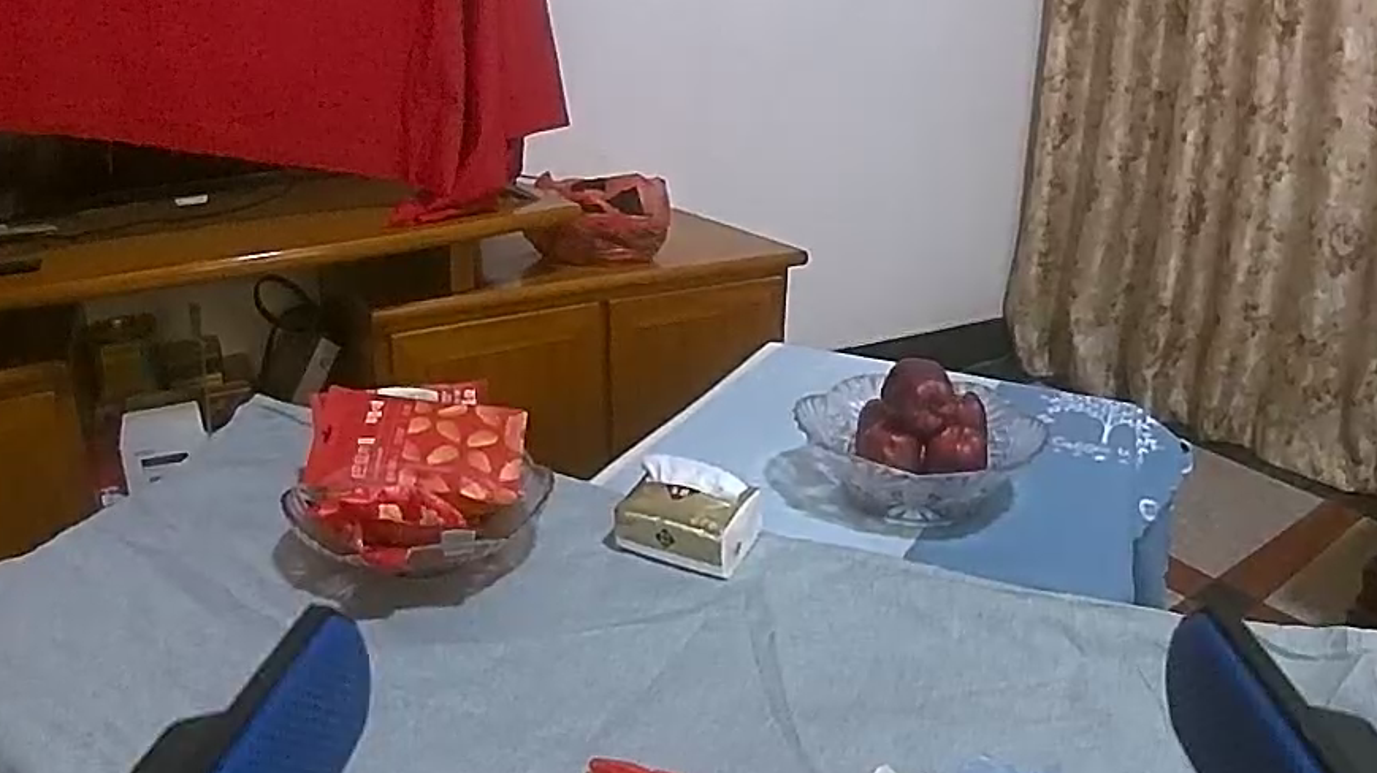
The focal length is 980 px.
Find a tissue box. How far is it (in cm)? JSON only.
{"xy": [669, 523], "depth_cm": 88.9}
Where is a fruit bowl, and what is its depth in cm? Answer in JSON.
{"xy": [916, 501], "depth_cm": 97.3}
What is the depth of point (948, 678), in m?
0.744
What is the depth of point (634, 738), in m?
0.669
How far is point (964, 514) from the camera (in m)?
1.018
